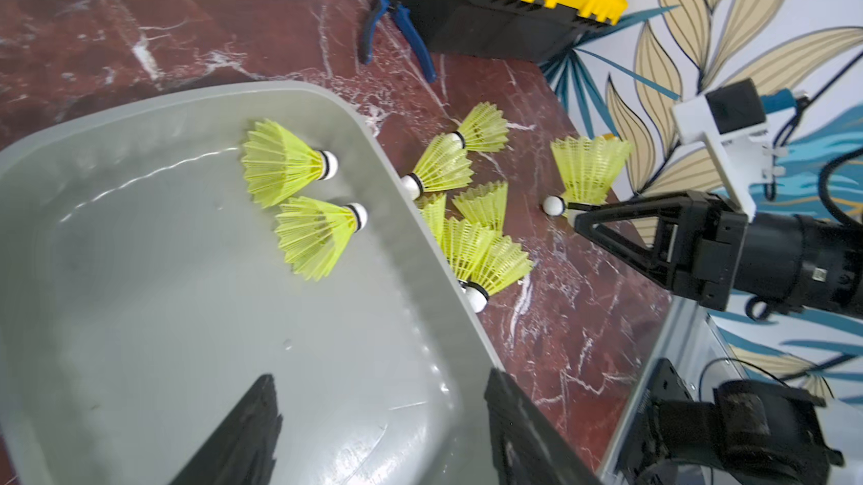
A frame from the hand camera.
To get the tray located at 132,296 more centred, should the arm rotate the camera a bit left? Answer in JSON.
Answer:
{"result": "yes"}
For the neon yellow shuttlecock located at 480,204 to switch to the other side of the gripper, must it move left or right in the camera's view? Answer in JSON.
Answer:
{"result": "left"}
